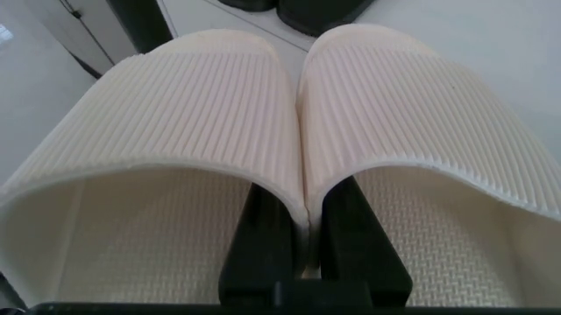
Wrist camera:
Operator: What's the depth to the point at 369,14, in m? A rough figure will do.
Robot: I'd estimate 0.36 metres.
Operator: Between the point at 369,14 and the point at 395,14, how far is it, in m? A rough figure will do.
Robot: I get 0.03 metres.
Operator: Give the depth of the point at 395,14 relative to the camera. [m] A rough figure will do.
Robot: Depth: 0.35 metres.
